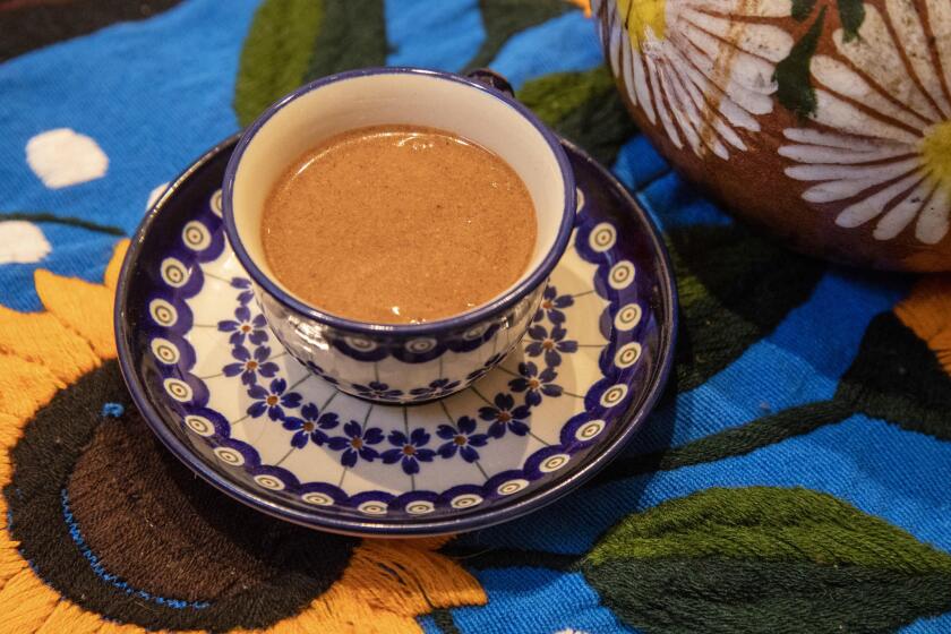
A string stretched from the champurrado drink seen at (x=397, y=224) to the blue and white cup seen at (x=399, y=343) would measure 5 cm.
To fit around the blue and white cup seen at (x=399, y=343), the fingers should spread 9 cm.
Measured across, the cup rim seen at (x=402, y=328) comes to 9 cm.
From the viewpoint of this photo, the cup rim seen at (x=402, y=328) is 35 cm away.
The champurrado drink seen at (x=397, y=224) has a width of 8 cm.
